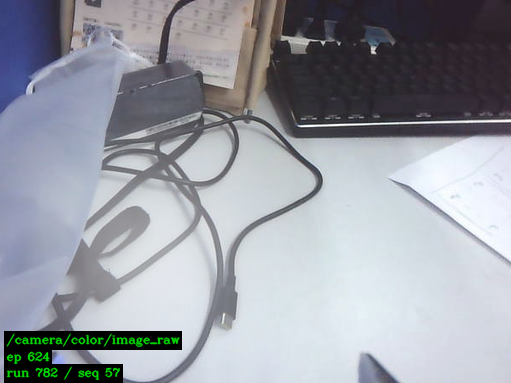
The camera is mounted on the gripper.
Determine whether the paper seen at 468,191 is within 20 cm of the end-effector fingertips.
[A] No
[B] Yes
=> A
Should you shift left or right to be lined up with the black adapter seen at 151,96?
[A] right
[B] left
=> B
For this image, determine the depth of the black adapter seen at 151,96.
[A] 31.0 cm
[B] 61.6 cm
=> A
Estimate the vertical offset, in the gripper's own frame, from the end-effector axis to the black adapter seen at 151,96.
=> 0.5 cm up.
